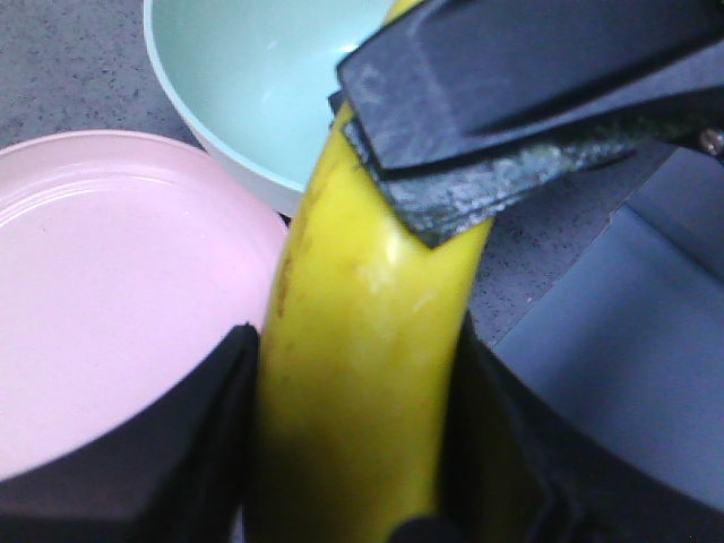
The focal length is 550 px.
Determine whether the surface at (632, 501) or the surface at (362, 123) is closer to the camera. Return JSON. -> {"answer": "surface at (632, 501)"}
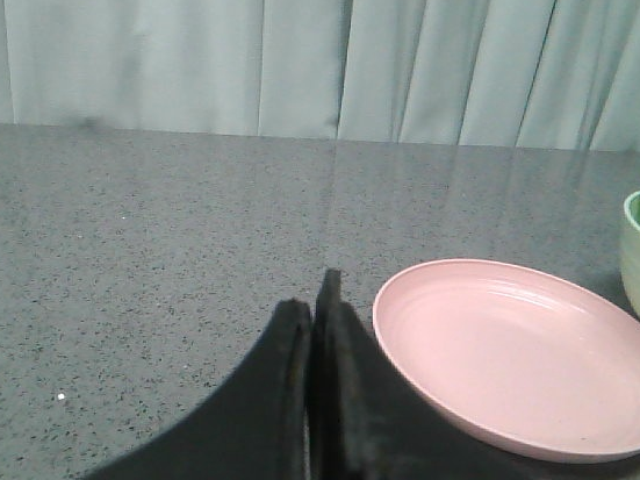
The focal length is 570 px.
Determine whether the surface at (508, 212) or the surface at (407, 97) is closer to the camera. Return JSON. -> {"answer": "surface at (508, 212)"}
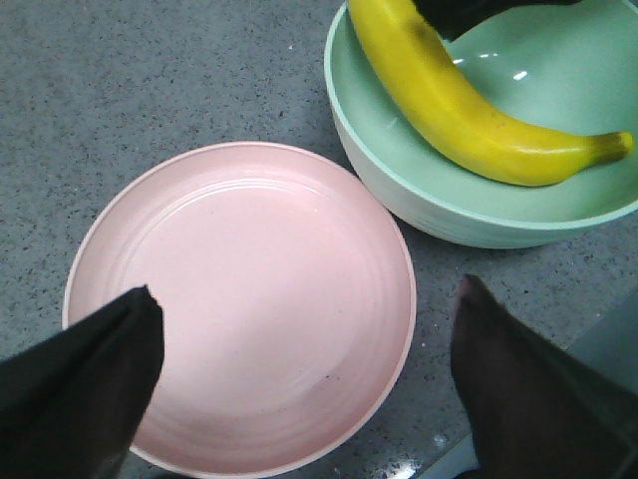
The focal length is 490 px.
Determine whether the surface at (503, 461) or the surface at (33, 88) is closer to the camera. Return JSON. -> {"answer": "surface at (503, 461)"}
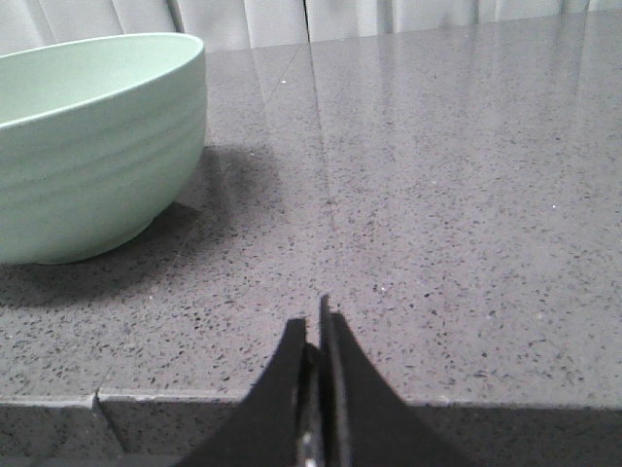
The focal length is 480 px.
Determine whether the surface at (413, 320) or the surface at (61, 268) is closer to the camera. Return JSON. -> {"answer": "surface at (413, 320)"}
